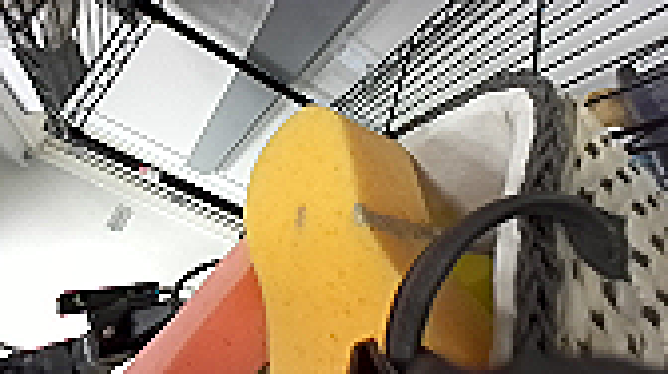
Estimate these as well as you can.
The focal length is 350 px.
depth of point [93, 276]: 2.46 metres
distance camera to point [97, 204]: 2.55 metres
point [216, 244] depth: 3.02 metres
